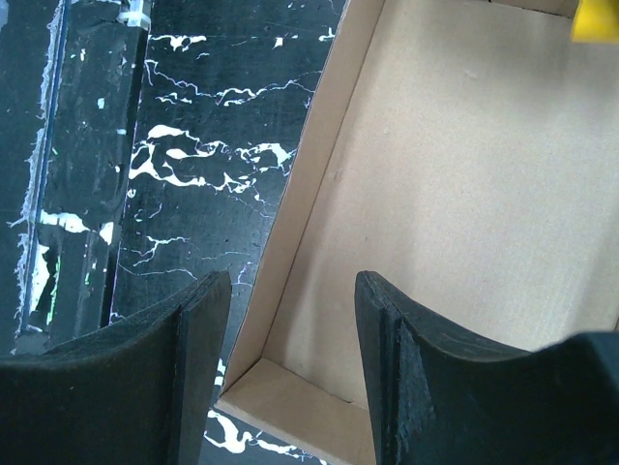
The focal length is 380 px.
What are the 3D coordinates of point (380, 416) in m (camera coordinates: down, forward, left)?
(0.050, 0.105, -0.019)

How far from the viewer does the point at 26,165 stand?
279 mm

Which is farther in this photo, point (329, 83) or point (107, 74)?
point (107, 74)

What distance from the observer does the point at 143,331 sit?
0.085m

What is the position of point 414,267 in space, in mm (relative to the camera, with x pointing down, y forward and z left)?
(19, 222, -61)

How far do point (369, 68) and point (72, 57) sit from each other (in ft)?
0.725

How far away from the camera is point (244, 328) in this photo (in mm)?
191

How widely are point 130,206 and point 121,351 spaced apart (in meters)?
0.218

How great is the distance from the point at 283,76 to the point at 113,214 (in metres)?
0.152

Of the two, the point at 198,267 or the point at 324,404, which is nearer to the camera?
the point at 324,404

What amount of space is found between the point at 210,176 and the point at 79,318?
13.9 cm

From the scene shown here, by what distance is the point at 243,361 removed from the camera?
0.204m

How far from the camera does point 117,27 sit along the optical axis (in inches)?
10.82

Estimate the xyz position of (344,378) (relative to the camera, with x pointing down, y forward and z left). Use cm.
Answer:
(8.5, 22.7, -2.1)

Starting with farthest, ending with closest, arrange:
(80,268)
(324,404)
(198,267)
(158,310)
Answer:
(80,268) > (198,267) > (324,404) > (158,310)

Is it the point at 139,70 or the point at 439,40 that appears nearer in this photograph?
the point at 439,40

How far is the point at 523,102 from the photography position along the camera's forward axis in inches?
8.46

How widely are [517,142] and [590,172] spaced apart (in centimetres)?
4.1

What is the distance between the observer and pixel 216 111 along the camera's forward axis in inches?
9.98

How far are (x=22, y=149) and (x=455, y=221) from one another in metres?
0.309

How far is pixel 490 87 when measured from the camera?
0.718ft

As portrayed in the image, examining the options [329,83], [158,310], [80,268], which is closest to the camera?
[158,310]

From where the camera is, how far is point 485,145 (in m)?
0.218
